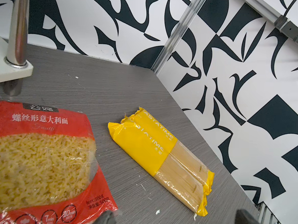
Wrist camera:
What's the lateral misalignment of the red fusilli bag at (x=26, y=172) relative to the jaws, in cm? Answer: 19.8 cm to the left
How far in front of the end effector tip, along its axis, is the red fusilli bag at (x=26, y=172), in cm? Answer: 11.7 cm
